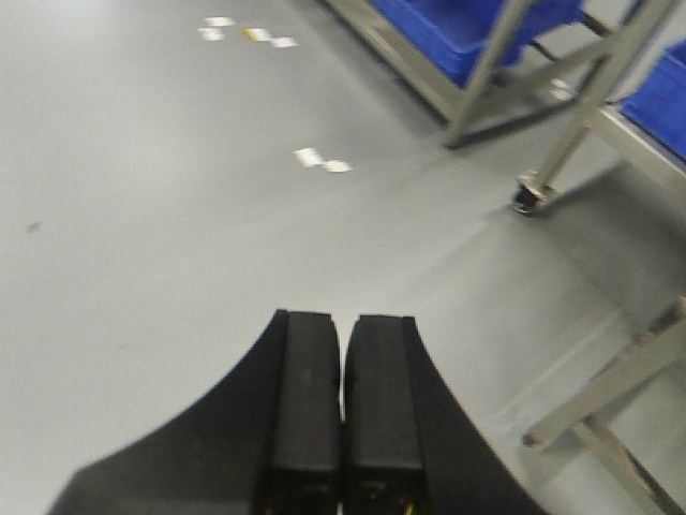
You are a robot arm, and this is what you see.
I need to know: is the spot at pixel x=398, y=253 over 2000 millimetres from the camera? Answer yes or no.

no

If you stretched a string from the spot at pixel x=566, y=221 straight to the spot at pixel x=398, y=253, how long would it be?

540 millimetres

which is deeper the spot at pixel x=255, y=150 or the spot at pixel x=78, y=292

The spot at pixel x=255, y=150, it's more distant.

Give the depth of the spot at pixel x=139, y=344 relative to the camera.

Roughly 1065 millimetres from the viewpoint.

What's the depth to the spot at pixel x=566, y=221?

I'd estimate 1515 millimetres.

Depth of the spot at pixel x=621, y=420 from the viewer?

The camera is 1185 millimetres from the spot at pixel x=621, y=420.

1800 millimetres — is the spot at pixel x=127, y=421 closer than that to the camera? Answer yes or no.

yes

